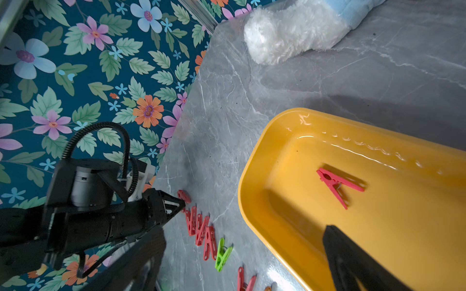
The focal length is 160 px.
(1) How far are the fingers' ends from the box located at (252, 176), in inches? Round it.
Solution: 6
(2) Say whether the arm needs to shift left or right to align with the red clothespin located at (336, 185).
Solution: right
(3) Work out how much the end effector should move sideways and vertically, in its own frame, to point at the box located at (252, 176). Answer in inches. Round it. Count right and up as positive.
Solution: (1, -3)
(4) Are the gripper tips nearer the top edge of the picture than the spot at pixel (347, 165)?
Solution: no
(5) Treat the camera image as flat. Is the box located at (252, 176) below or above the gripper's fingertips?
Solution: above
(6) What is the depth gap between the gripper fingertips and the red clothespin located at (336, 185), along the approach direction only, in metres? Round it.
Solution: 0.11
